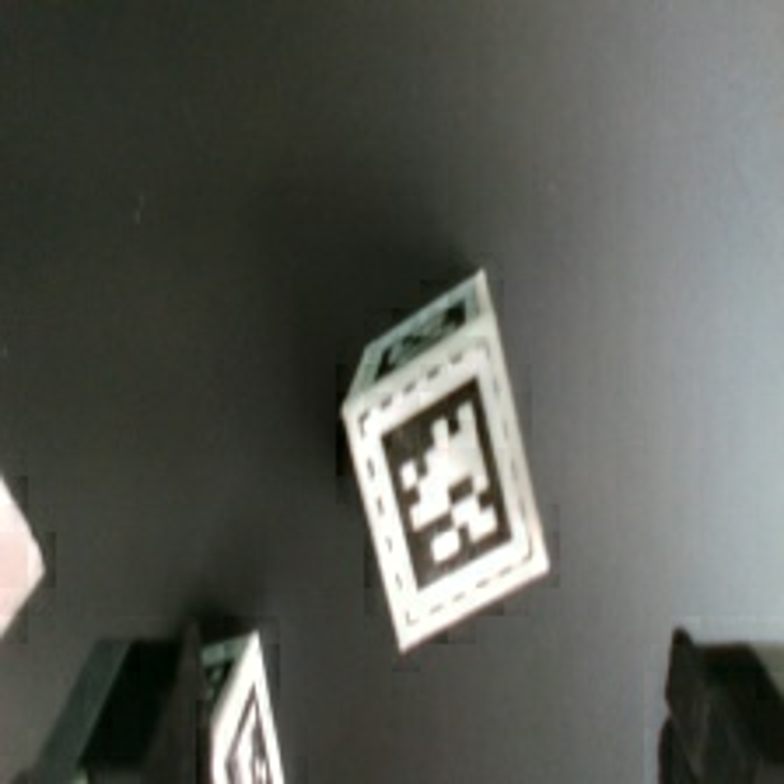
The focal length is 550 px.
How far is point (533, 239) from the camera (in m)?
0.127
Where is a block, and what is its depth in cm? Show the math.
Location: (428, 411)
Endpoints: (357, 481), (521, 443)
Apparent size = √((521 - 357)² + (481 - 443)²) = 168 px
Physical size ≈ 3.1 cm
Depth = focal length × physical size / apparent size = 550 × 3.1 / 168 = 10.1 cm
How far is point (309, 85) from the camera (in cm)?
12.7
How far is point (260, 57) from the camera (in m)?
0.127
